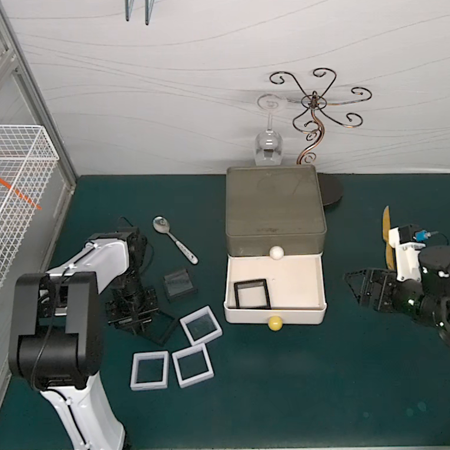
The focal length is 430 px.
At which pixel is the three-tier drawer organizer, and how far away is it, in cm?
(276, 231), 85.3 cm
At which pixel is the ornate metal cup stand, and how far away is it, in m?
(308, 121), 0.872 m
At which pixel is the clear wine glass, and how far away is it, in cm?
(268, 144), 97.1 cm
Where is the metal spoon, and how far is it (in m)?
(159, 223), 1.110 m
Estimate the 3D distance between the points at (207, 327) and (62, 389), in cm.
43.1
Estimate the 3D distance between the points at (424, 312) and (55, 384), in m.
0.514
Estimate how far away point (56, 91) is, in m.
1.045
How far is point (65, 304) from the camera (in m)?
0.554
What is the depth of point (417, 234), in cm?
69.6
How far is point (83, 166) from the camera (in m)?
1.242
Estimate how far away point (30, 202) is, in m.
0.729
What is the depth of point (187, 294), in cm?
99.6
